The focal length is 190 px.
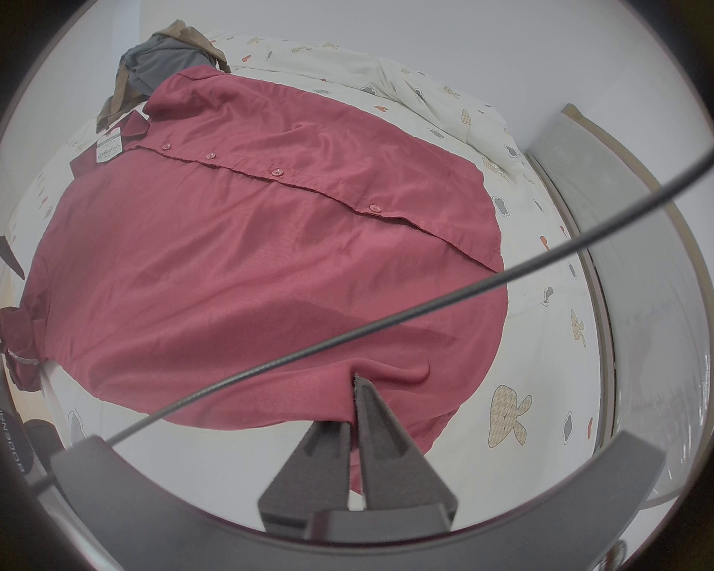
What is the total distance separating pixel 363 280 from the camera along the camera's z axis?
14.1cm

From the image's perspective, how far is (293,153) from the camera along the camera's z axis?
0.626ft

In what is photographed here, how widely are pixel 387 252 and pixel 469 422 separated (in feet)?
0.53

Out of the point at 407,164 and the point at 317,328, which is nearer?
the point at 317,328

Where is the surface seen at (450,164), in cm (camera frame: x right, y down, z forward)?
(15.5, -20.0, 26.7)

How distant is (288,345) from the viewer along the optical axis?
0.11m

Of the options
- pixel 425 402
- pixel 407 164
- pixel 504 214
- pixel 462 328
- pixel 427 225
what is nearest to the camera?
pixel 425 402

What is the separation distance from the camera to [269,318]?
10.7 centimetres

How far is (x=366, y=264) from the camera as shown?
0.484ft

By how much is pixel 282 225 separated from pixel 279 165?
8.7 centimetres

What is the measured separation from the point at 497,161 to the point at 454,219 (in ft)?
1.19

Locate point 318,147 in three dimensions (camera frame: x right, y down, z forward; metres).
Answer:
(-0.048, -0.173, 0.206)

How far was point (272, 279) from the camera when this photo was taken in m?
0.12

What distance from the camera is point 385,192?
0.20 meters

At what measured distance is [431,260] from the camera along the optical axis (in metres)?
0.17

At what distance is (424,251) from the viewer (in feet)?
0.56

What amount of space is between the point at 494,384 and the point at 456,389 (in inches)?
2.31

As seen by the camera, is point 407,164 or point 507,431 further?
point 407,164

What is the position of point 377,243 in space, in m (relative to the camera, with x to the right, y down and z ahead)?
(0.018, -0.036, 0.160)

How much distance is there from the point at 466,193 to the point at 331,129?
21.6 centimetres

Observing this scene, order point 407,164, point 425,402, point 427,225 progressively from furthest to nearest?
point 407,164 > point 427,225 > point 425,402

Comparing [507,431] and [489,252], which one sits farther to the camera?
[489,252]

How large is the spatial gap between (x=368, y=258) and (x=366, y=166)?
0.442ft
